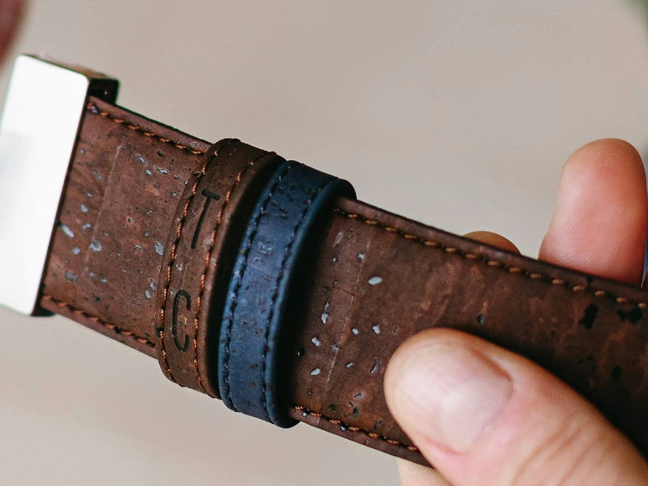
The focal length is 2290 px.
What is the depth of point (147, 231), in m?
0.33
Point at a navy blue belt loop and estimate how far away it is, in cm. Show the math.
Pixel: (269, 286)
Endpoints: (236, 409), (299, 164)
Apparent size = sqrt((299 - 236)^2 + (409 - 164)^2) = 253 px
Actual size ≈ 3.5 cm
Depth = focal length * actual size / apparent size = 2290 * 3.5 / 253 = 31.7 cm
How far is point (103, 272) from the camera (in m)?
0.34
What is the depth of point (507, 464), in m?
0.30
